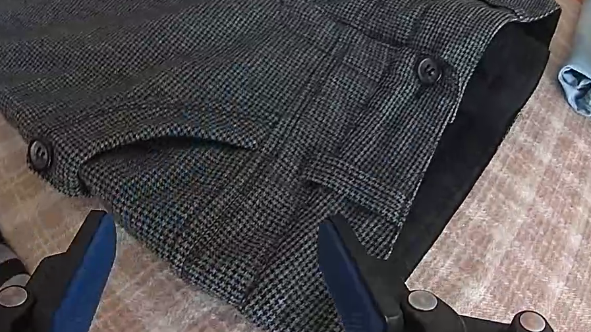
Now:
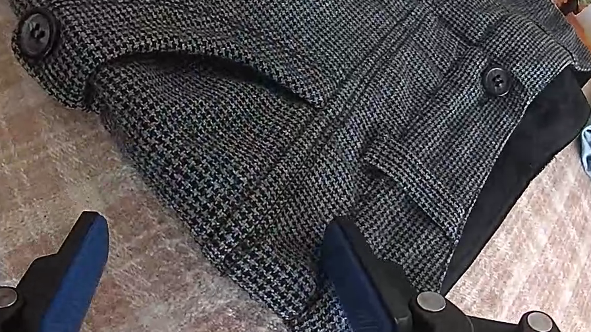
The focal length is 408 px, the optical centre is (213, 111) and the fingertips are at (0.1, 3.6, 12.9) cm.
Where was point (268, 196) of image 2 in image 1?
[205, 222]
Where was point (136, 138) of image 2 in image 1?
[111, 206]
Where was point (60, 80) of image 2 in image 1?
[61, 180]
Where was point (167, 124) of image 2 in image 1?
[128, 192]
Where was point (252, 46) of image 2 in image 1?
[194, 119]
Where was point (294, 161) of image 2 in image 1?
[230, 193]
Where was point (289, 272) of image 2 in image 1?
[224, 271]
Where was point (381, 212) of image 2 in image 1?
[322, 213]
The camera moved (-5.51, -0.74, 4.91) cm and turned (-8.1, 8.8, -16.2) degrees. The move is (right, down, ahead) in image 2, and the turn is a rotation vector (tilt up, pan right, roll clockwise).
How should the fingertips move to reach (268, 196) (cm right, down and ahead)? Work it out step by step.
In image 1: (205, 222)
Lens distortion: small
With the camera's turn undone = (205, 222) rotated by (8.1, -8.8, 16.2) degrees = (121, 149)
Disparity in x = 121 − 268 = -147 px
Pixels from centre = 121 − 213 = -92 px
Depth = (focal length × move right − pixels from centre × move ahead) ÷ disparity = (408 × (-5.51) − (-92) × 4.91) ÷ (-147) = (-2248.08 − (-451.72)) ÷ (-147) = -1796.36 ÷ (-147) = 12.2 cm
Right of the camera = (x − centre x) × depth ÷ focal length = (268 − 213) × 12.2 ÷ 408 = 1.6 cm
Down from the camera = (y − centre y) × depth ÷ focal length = (196 − 111) × 12.2 ÷ 408 = 2.5 cm
From the fingertips = (right, down, depth) − fingertips = (1.6, 2.5, 12.2) − (0.1, 3.6, 12.9) = (1.5, -1.1, -0.7) cm
Would closing now pinch that exact spot? maybe
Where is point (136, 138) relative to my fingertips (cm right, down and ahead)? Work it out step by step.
In image 1: (111, 206)
Lens distortion: small
With the camera's turn undone = (111, 206) rotated by (8.1, -8.8, 16.2) degrees = (29, 109)
Disparity in x = 29 − 136 = -107 px
Pixels from centre = 29 − 213 = -184 px
Depth = (focal length × move right − pixels from centre × move ahead) ÷ disparity = (408 × (-5.51) − (-184) × 4.91) ÷ (-107) = (-2248.08 − (-903.44)) ÷ (-107) = -1344.64 ÷ (-107) = 12.6 cm
Right of the camera = (x − centre x) × depth ÷ focal length = (136 − 213) × 12.6 ÷ 408 = -2.4 cm
Down from the camera = (y − centre y) × depth ÷ focal length = (138 − 111) × 12.6 ÷ 408 = 0.8 cm
From the fingertips = (right, down, depth) − fingertips = (-2.4, 0.8, 12.6) − (0.1, 3.6, 12.9) = (-2.5, -2.8, -0.3) cm
Would closing now pinch that exact spot? no
